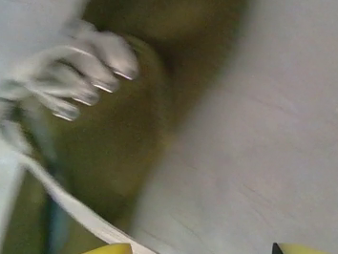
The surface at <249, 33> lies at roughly 9 inches from the camera.
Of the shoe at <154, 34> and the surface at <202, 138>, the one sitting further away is the surface at <202, 138>.
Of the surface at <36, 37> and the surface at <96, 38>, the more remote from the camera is the surface at <36, 37>.
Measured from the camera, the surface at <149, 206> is 9 inches away.
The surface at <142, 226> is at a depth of 9 inches.
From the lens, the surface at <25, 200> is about 9 inches away.
